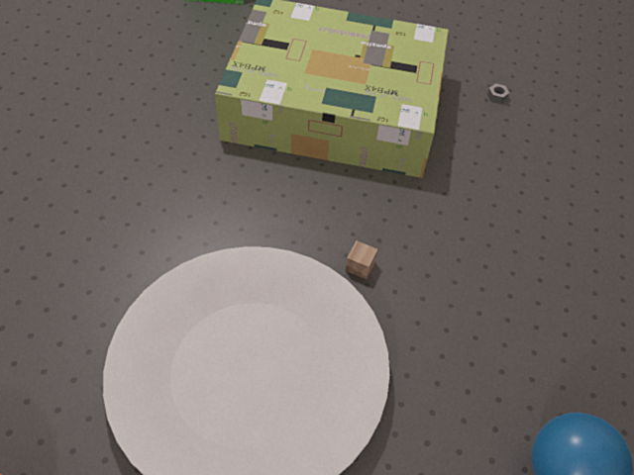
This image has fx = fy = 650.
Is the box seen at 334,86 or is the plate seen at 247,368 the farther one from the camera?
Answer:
box
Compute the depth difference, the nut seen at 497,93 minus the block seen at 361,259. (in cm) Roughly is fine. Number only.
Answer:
16
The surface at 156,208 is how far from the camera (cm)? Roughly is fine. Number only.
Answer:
61
